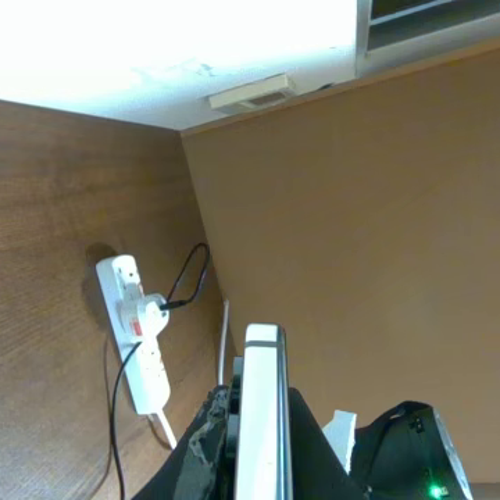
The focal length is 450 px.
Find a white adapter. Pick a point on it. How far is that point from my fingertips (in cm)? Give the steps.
Where the fingertips would meet: pixel (259, 410), depth ≈ 9.5 cm
White adapter: pixel (138, 317), depth ≈ 53.6 cm
Forward = object depth − fingertip depth = 53.6 − 9.5 = 44.1 cm
Right of the fingertips ≈ -14.8 cm
Down from the fingertips ≈ 4.5 cm
Straight-line distance = √(forward² + right² + down²) = √(44.1² + (-14.8)² + 4.5²) = 46.7 cm
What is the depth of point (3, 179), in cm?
44.2
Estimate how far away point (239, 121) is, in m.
0.905
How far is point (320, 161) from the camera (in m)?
0.879
